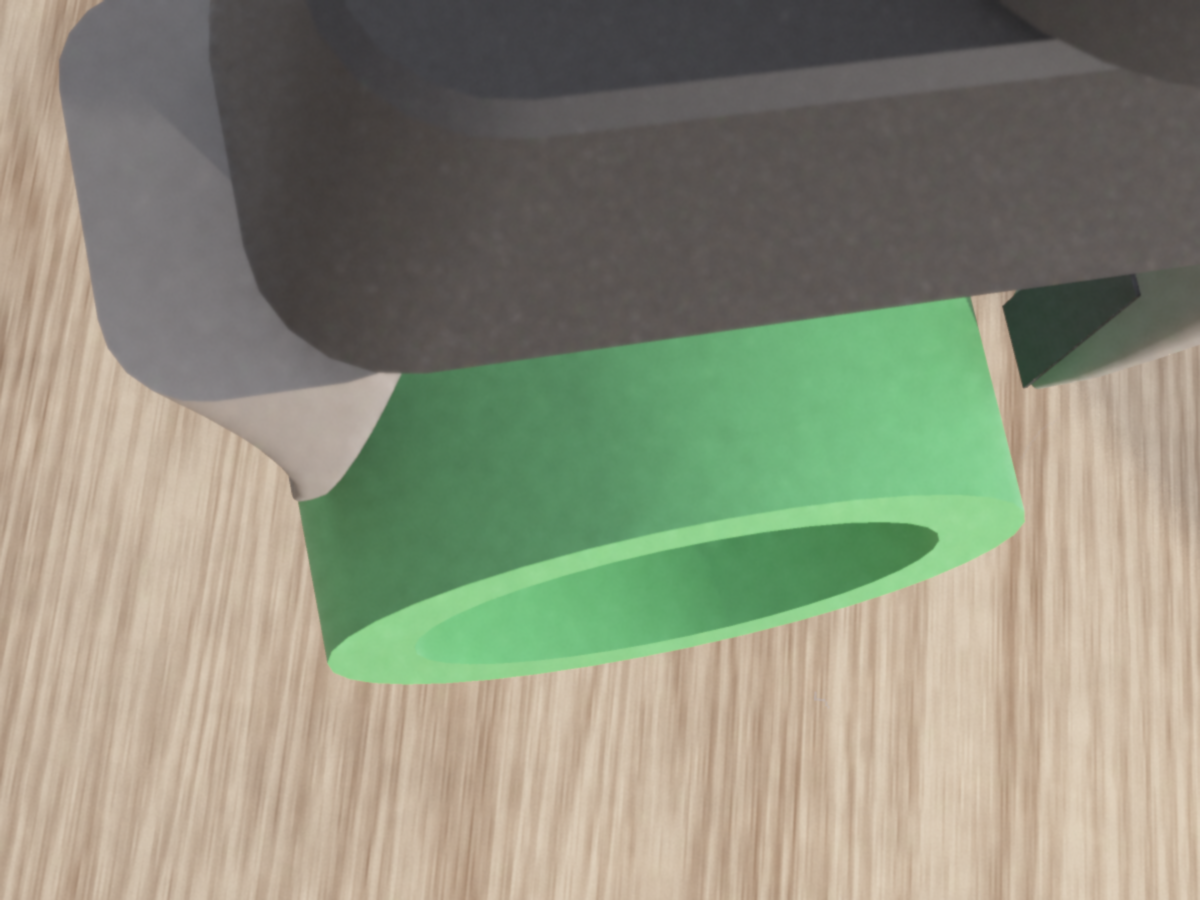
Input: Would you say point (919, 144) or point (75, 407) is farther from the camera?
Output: point (75, 407)
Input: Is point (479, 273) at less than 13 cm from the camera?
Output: No.
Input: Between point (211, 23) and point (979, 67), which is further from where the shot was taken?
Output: point (211, 23)
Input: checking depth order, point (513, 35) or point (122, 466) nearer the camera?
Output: point (513, 35)
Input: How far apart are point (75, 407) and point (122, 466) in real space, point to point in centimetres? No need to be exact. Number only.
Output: 2
